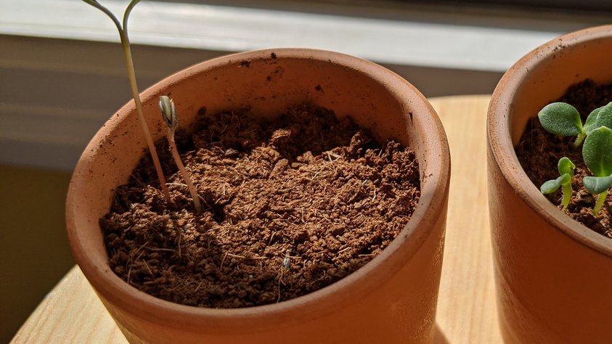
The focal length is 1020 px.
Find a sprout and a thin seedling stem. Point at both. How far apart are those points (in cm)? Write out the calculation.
Sprout: at (127, 59), depth ≈ 20.1 cm
Thin seedling stem: at (142, 116), depth ≈ 20.4 cm
Offset across the image ≈ 1.1 cm
Depth offset = 20.4 − 20.1 = 0.3 cm
Total distance = √(offset across the image² + depth offset²) = √(1.1² + 0.3²) = 1.1 cm
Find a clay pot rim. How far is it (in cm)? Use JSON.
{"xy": [306, 301], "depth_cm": 17.3}
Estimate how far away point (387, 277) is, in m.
0.179
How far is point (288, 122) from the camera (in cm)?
23.4
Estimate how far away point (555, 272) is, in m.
0.189
